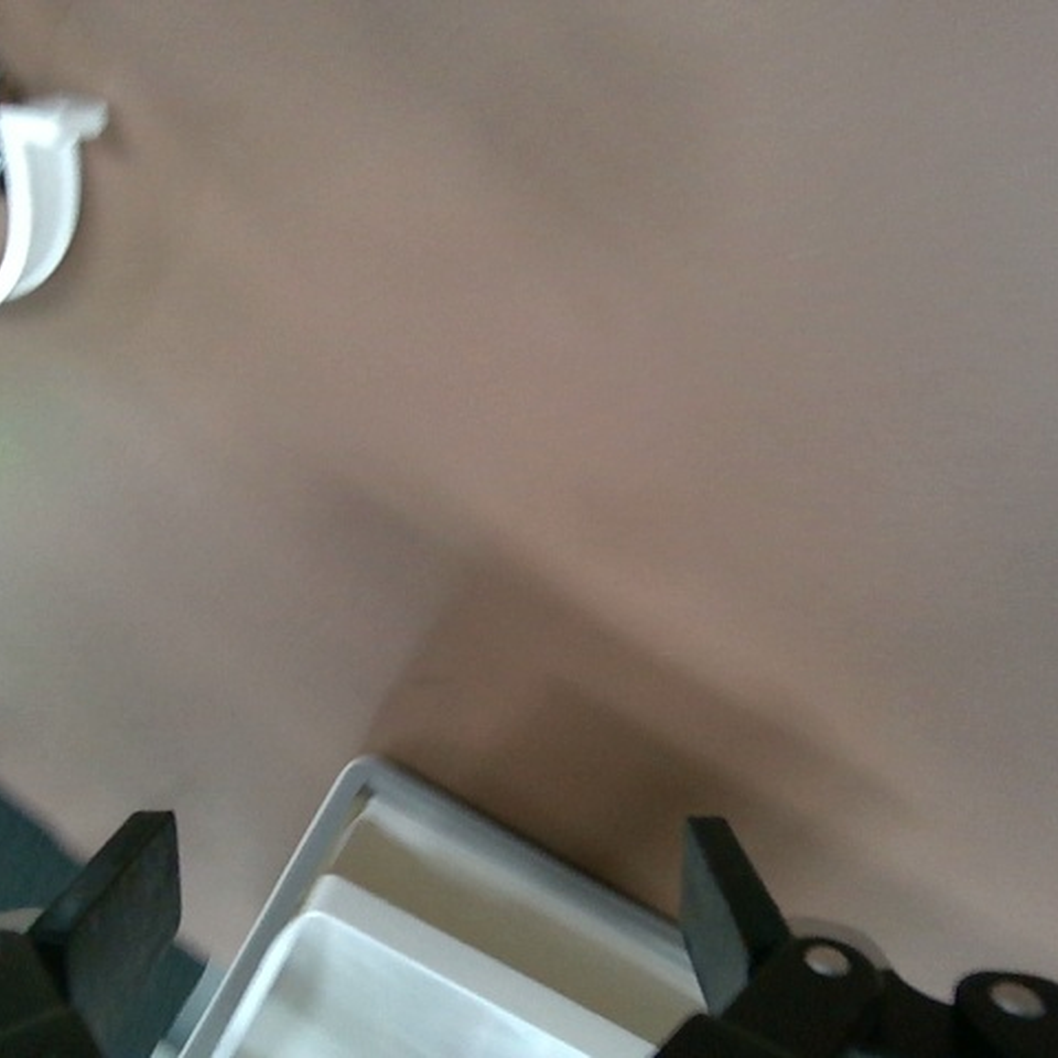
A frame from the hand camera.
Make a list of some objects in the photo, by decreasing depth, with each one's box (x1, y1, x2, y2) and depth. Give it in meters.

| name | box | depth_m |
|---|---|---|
| white plastic bin | [326, 800, 703, 1040] | 0.463 |
| white plastic bin | [216, 877, 652, 1058] | 0.412 |

